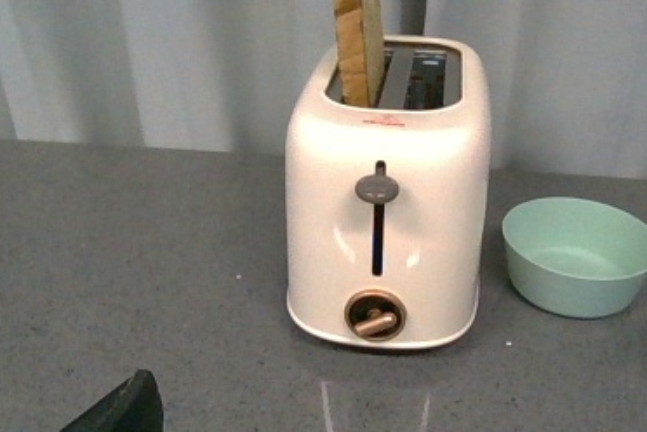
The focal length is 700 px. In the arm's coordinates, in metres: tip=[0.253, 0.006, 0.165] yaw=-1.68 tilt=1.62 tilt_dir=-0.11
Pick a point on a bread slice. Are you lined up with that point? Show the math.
Bread slice: at (357, 4)
Spot straight below the gripper: below the image
Error right in the image ≈ -0.014 m
Error up in the image ≈ 0.366 m
Image right, in the arm's axes = (cos(yaw), sin(yaw)) = (cos(-1.68), sin(-1.68)) = (-0.109, -0.994)
Image up, in the arm's axes = (-sin(yaw), cos(yaw)) = (0.994, -0.109)
Move = error right × image right + error up × image up = -0.014 × (-0.109, -0.994) + 0.366 × (0.994, -0.109) = (0.365, -0.026) m
Target = tip + move = (0.253, 0.006) + (0.365, -0.026) = (0.618, -0.020) m
Length of the move = √(0.365² + (-0.026)²) = 0.366 m
Lined up (within 0.02 m)? 0.366 ≥ 0.02, so no
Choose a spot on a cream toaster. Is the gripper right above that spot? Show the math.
Cream toaster: at (388, 178)
Spot straight below the gripper: below the image
Error right in the image ≈ 0.006 m
Error up in the image ≈ 0.279 m
Image right, in the arm's axes = (cos(yaw), sin(yaw)) = (cos(-1.68), sin(-1.68)) = (-0.109, -0.994)
Image up, in the arm's axes = (-sin(yaw), cos(yaw)) = (0.994, -0.109)
Move = error right × image right + error up × image up = 0.006 × (-0.109, -0.994) + 0.279 × (0.994, -0.109) = (0.277, -0.036) m
Target = tip + move = (0.253, 0.006) + (0.277, -0.036) = (0.530, -0.030) m
Length of the move = √(0.277² + (-0.036)²) = 0.279 m
Lined up (within 0.02 m)? 0.279 ≥ 0.02, so no
